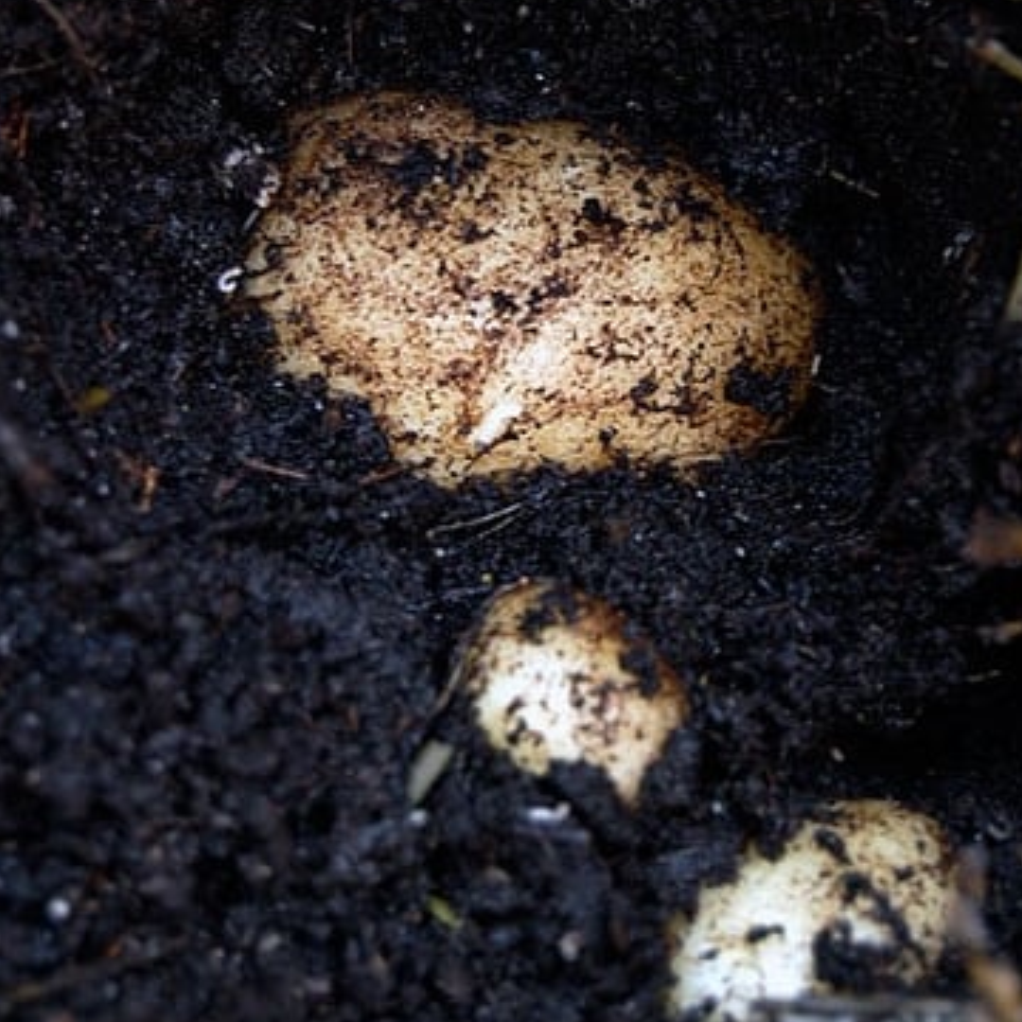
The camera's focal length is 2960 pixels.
**Which object, the spot at <149, 830> or the small potato seen at <526, 293>, has more distance to the camera?
A) the small potato seen at <526, 293> B) the spot at <149, 830>**
A

**Camera-to-spot at <174, 949> range?
A) 522 mm B) 288 mm C) 1724 mm D) 949 mm**
B

**Judging from the image, how far is the small potato seen at <526, 293> from the spot at <4, 427>?
A) 189 mm B) 133 mm C) 66 mm D) 94 mm**
C

**Please report the distance between the lens and the spot at <4, 427>.
A) 457 mm B) 196 mm C) 299 mm**
C

